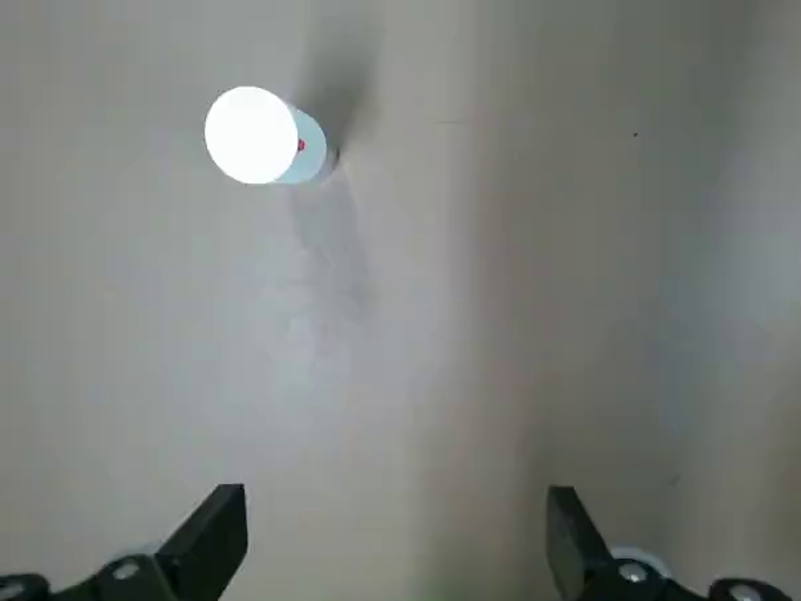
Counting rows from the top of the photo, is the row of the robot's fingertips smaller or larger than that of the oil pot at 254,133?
larger
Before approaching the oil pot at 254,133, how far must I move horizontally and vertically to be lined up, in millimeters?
left: 105 mm, up: 150 mm
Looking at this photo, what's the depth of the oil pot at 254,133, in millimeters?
326 mm
